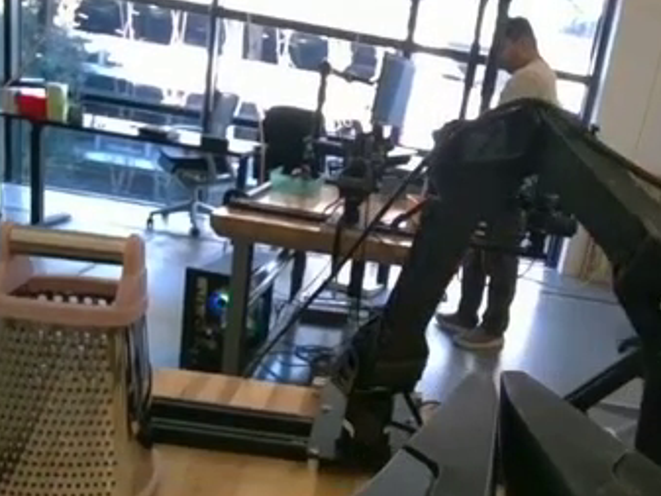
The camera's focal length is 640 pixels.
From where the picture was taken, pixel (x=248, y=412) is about 0.8 metres away.
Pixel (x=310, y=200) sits 2.2 metres from the camera.
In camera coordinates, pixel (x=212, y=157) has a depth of 4.2 metres.
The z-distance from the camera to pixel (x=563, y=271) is 4.7 metres.
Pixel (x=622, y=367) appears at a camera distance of 0.7 metres.
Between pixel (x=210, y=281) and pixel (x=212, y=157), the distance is 1.7 metres.
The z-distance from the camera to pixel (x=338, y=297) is 3.3 metres.
